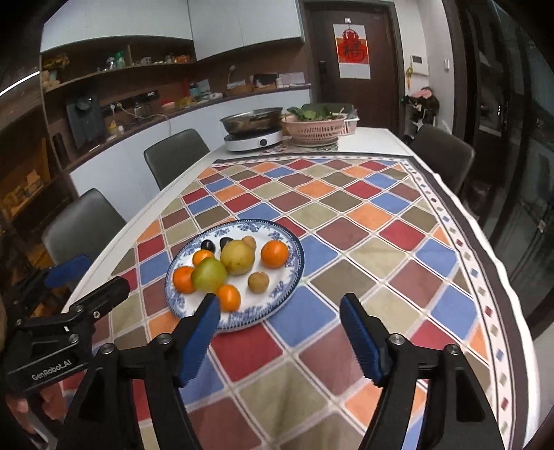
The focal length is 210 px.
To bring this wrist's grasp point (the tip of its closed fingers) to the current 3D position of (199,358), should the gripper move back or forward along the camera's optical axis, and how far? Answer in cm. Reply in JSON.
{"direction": "back", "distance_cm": 4.9}

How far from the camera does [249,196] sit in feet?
1.593

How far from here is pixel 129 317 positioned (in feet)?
0.846

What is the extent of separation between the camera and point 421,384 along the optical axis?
5.74 inches

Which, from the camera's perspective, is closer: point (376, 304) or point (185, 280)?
point (376, 304)

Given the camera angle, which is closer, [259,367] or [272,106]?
[259,367]

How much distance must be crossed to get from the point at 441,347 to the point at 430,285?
94 mm

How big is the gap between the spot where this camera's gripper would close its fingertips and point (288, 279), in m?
0.144

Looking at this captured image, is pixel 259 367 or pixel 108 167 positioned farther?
pixel 108 167

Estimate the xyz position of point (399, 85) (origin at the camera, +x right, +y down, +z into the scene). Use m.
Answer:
(1.184, -1.524, 1.471)

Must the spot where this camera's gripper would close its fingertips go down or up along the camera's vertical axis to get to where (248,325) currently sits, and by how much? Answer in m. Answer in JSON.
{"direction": "down", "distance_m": 0.061}

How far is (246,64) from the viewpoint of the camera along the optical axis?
1.585 metres

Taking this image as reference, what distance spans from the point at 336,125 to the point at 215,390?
77.3 centimetres

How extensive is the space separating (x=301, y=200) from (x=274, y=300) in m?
0.249

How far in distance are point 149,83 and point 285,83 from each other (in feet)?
4.195

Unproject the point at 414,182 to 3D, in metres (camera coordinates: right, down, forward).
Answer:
(0.343, -0.142, 0.455)

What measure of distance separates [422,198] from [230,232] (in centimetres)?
41.8

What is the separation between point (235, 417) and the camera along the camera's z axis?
15.4 cm

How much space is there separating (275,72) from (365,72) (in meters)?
0.931

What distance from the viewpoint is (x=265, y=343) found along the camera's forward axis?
219 millimetres

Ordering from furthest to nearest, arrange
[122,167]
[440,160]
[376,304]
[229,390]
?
[122,167] > [440,160] > [376,304] > [229,390]

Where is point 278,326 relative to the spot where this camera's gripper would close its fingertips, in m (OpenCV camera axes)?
(-0.003, 0.066, 0.104)

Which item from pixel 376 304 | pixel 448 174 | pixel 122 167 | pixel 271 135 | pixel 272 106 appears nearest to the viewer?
pixel 376 304

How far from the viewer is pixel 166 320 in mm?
254

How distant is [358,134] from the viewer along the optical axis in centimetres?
85.6

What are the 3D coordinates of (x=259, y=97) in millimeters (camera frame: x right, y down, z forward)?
(-189, -1268, 1611)

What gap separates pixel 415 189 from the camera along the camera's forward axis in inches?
16.93
